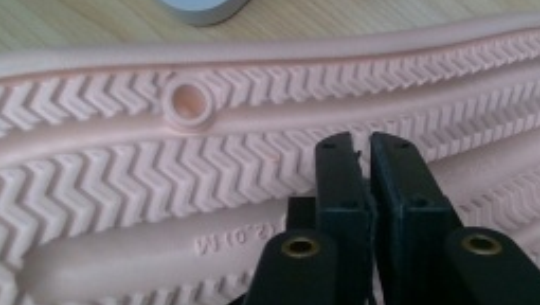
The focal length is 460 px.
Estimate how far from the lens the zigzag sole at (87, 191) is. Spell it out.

ten centimetres

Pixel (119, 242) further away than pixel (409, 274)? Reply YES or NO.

YES

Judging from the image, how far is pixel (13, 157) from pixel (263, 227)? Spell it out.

five centimetres

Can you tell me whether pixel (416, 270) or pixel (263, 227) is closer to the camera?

pixel (416, 270)

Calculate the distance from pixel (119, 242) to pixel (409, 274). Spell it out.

six centimetres

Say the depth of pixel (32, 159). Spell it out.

ten centimetres

